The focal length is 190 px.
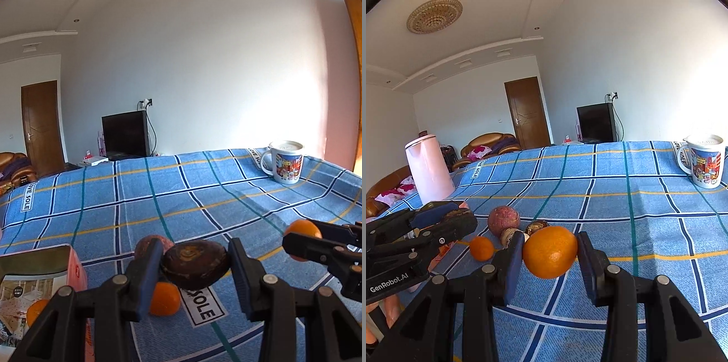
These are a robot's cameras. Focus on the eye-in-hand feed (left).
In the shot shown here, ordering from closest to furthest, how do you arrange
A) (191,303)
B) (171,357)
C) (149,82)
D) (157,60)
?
(171,357) < (191,303) < (157,60) < (149,82)

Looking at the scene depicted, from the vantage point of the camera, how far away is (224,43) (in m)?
1.078

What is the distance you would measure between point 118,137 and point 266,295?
2.013 metres

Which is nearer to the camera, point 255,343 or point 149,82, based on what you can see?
point 255,343

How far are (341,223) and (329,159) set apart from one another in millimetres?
896

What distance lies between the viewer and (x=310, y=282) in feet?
0.517

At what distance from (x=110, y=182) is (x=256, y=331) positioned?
15.26 inches

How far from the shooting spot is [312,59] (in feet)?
2.506

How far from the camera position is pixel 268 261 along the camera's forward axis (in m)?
0.204

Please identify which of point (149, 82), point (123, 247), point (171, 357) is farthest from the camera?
point (149, 82)

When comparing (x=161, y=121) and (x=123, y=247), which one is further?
(x=161, y=121)

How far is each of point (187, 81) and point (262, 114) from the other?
660mm

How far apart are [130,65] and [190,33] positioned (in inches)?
31.66

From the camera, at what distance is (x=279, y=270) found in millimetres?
187

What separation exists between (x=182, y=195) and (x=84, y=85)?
3.056 meters

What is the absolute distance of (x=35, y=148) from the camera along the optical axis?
3.187m

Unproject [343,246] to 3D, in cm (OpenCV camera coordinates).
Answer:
(11.2, 4.3, 9.0)

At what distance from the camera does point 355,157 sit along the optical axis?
2.293ft

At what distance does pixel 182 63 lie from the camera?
1.346 meters

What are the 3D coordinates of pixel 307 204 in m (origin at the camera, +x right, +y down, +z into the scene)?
(0.260, 0.044, 0.329)

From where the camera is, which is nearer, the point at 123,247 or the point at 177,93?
the point at 123,247

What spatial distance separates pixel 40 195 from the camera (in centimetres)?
35.7

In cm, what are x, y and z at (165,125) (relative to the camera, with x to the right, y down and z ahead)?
(-14.7, -50.6, 166.7)
